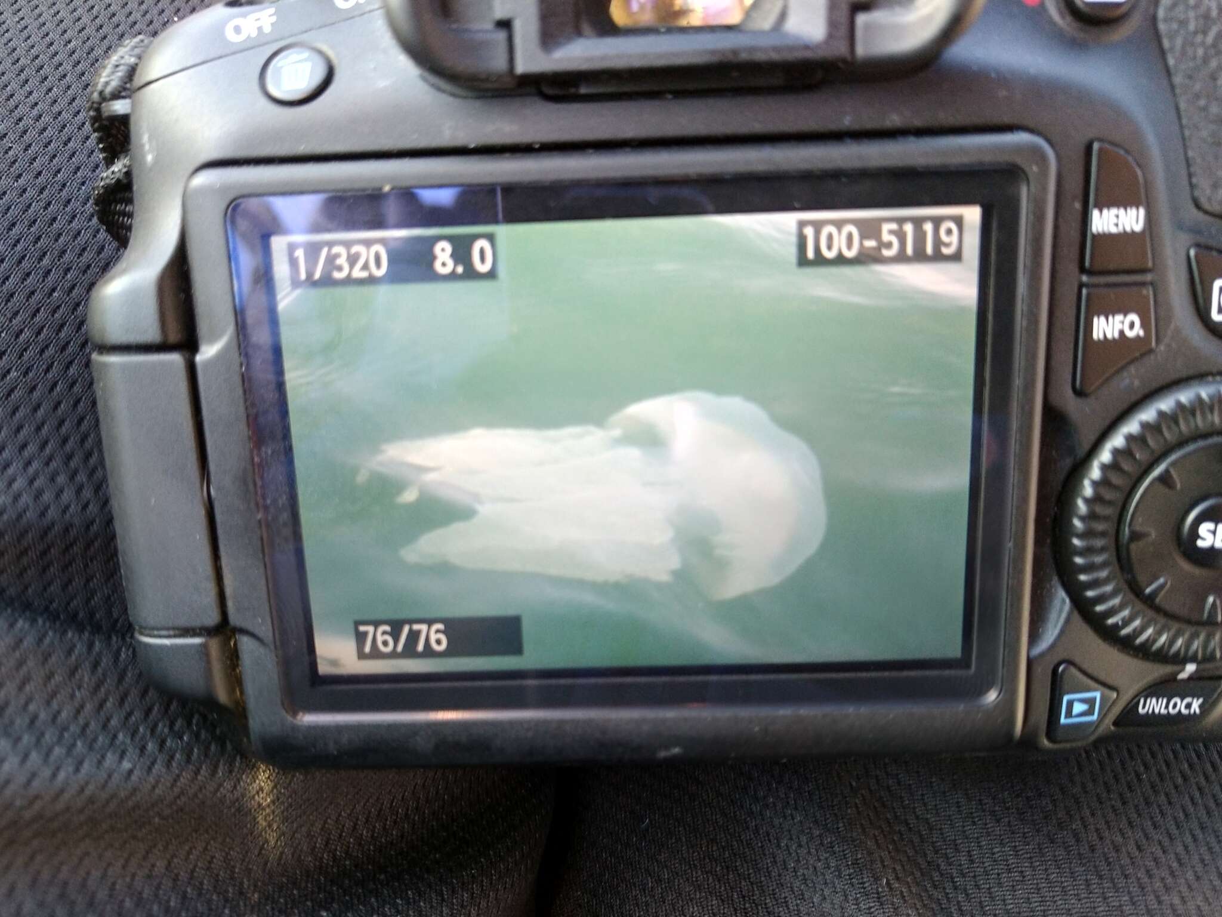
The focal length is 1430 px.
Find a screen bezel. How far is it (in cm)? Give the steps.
Position in the image: (687, 679)
Edge pixels: (271, 569), (1011, 434)
Span in the image = sqrt((1011 - 271)^2 + (569 - 434)^2) = 752 px
True span ≈ 6.9 cm
Depth = focal length * true span / span in the image = 1430 * 6.9 / 752 = 13.1 cm
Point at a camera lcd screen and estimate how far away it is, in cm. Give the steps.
Position in the image: (614, 427)
Edge pixels: (253, 409), (974, 439)
Span in the image = sqrt((974 - 253)^2 + (439 - 409)^2) = 722 px
True span ≈ 6.5 cm
Depth = focal length * true span / span in the image = 1430 * 6.5 / 722 = 12.9 cm
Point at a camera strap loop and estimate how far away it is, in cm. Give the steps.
Position in the image: (115, 136)
Edge pixels: (110, 236), (122, 43)
Span in the image = sqrt((122 - 110)^2 + (236 - 43)^2) = 193 px
True span ≈ 1.8 cm
Depth = focal length * true span / span in the image = 1430 * 1.8 / 193 = 13.3 cm
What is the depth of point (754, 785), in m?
0.164
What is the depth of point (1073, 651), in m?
0.132
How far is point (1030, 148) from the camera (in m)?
0.123
